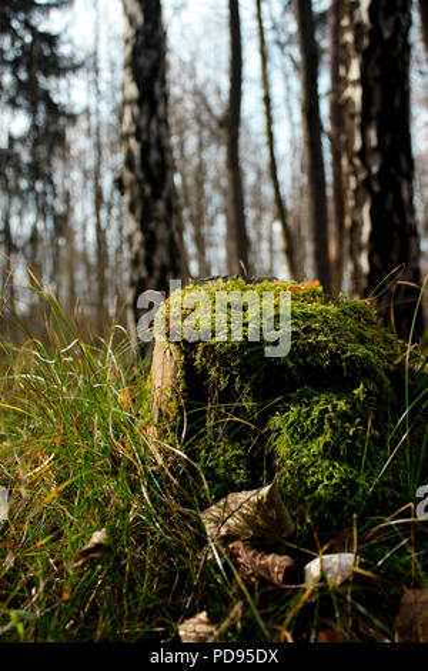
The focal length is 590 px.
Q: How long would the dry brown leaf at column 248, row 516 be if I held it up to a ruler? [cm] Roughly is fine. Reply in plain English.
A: About 9 centimetres.
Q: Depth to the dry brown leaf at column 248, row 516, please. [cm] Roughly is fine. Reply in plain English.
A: It's 63 centimetres away.
